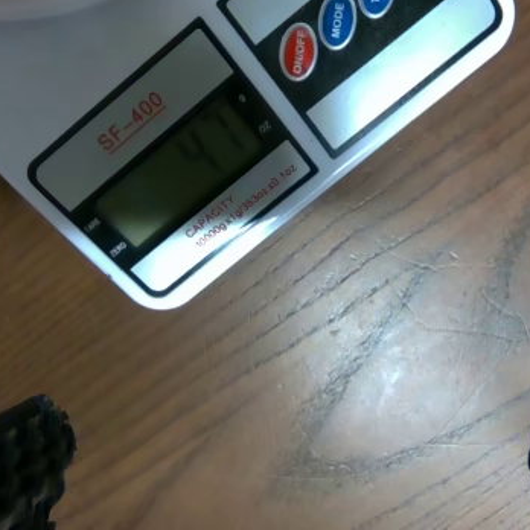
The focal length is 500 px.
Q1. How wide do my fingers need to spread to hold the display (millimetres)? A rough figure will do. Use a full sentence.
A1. To grasp the display, the gripper must open about 21 mm.

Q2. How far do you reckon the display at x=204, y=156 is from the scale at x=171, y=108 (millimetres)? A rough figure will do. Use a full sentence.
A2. Taking depth into account, the display at x=204, y=156 and the scale at x=171, y=108 are 16 mm apart.

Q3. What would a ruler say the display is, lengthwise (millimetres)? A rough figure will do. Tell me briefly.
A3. The longest side of the display is approximately 51 mm.

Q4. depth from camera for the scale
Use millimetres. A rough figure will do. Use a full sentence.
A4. The distance between the lens and the scale is 142 mm.

